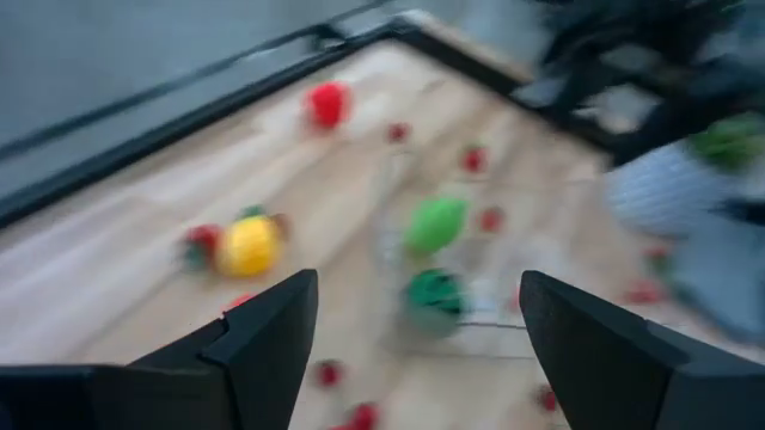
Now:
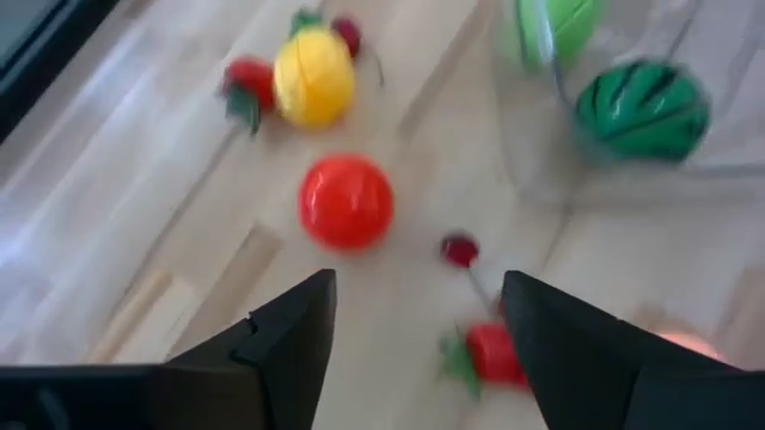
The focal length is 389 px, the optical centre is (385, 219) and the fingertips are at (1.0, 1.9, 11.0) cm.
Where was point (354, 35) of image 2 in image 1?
[285, 227]
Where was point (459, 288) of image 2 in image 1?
[325, 405]
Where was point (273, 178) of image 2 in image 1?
[198, 309]
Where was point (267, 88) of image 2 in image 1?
[214, 248]
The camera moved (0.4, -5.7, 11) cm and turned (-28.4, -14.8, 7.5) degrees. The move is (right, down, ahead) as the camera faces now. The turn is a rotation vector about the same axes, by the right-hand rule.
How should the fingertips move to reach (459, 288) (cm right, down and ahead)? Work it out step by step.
Match in image 1: (325, 405)
Lens distortion: small
With the camera's turn undone = (325, 405) rotated by (28.4, 14.8, -7.5) degrees = (439, 198)
Parallax in y = 198 - 288 = -90 px
Pixels from centre = 198 - 219 = -21 px
Depth = (focal length * move down - pixels from centre * move ahead) / parallax = (389 * (-5.7) - (-21) * 11) / (-90) = (-2217.3 - (-231)) / (-90) = -1986.3 / (-90) = 22.1 cm
Right of the camera = (x - centre x) * depth / focal length = (459 - 385) * 22.1 / 389 = 4.2 cm
Down from the camera = (y - centre y) * depth / focal length = (288 - 219) * 22.1 / 389 = 3.9 cm
Offset = (right, down, depth) - fingertips = (4.2, 3.9, 22.1) - (1.0, 1.9, 11.0) = (3.2, 2.0, 11.1) cm
Between the fingers? no
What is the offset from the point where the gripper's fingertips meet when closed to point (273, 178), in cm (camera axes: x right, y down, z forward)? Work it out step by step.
Match in image 1: (198, 309)
Lens distortion: small
With the camera's turn undone = (198, 309) rotated by (28.4, 14.8, -7.5) degrees = (311, 128)
Parallax in y = 128 - 178 = -50 px
Pixels from centre = 128 - 219 = -91 px
Depth = (focal length * move down - pixels from centre * move ahead) / parallax = (389 * (-5.7) - (-91) * 11) / (-50) = (-2217.3 - (-1001)) / (-50) = -1216.3 / (-50) = 24.3 cm
Right of the camera = (x - centre x) * depth / focal length = (273 - 385) * 24.3 / 389 = -7.0 cm
Down from the camera = (y - centre y) * depth / focal length = (178 - 219) * 24.3 / 389 = -2.6 cm
Offset = (right, down, depth) - fingertips = (-7.0, -2.6, 24.3) - (1.0, 1.9, 11.0) = (-8.0, -4.5, 13.3) cm
Between the fingers? no
